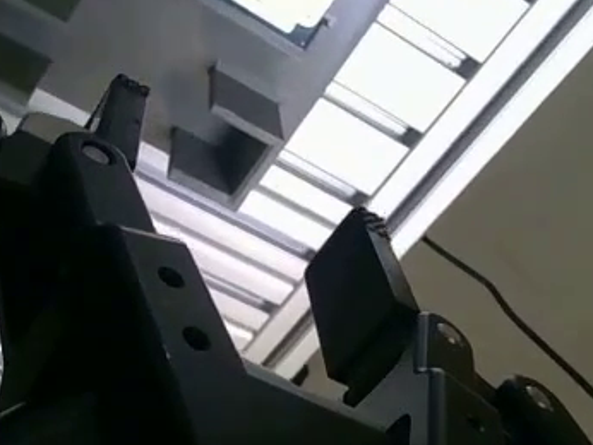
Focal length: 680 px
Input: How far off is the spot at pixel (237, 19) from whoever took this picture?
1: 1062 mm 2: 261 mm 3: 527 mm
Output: 2
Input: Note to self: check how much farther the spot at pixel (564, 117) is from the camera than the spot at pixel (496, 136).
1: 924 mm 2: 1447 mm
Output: 1
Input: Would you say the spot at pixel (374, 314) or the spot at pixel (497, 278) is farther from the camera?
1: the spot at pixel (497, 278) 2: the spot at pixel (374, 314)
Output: 1
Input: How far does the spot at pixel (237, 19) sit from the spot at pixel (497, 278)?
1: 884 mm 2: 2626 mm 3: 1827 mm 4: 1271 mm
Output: 4
